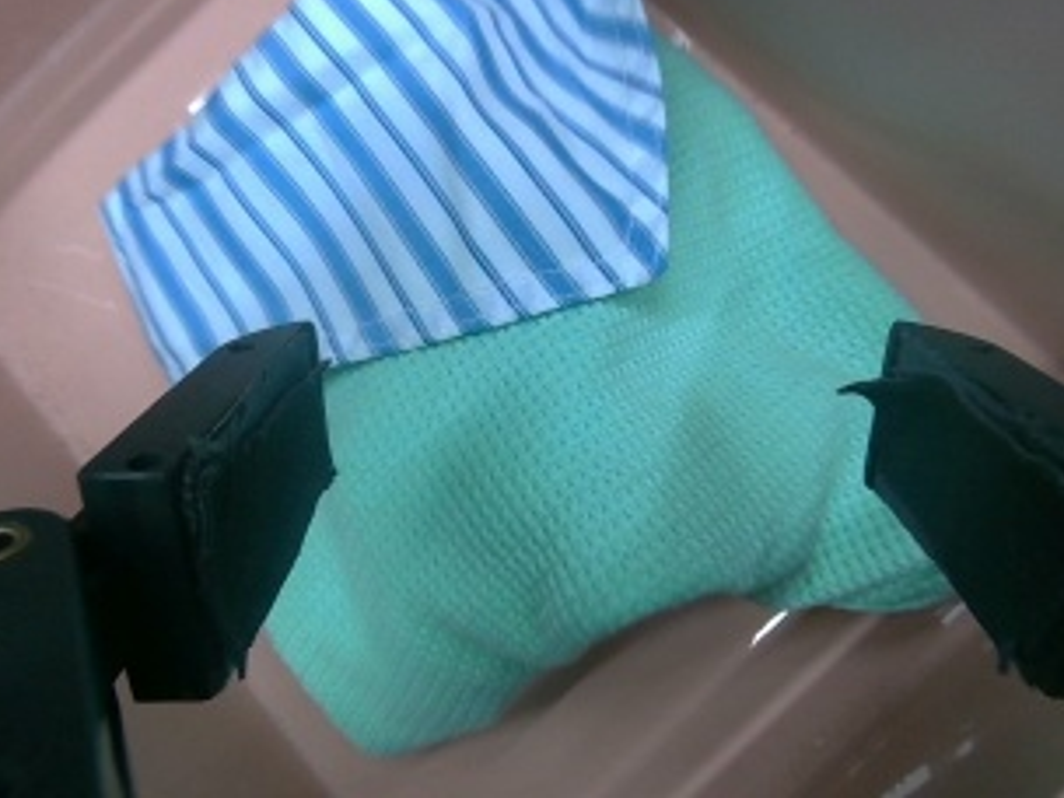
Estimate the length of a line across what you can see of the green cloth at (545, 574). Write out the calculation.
True size: about 13.4 cm
Edges: (371, 747), (864, 259)
Size in the image = sqrt((864 - 371)^2 + (747 - 259)^2) = 694 px
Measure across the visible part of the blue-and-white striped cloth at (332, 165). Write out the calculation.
True size: about 11.7 cm
Edges: (105, 222), (655, 84)
Size in the image = sqrt((655 - 105)^2 + (222 - 84)^2) = 567 px
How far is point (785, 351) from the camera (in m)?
0.142
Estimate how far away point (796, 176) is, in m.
0.158
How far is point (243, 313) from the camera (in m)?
0.148
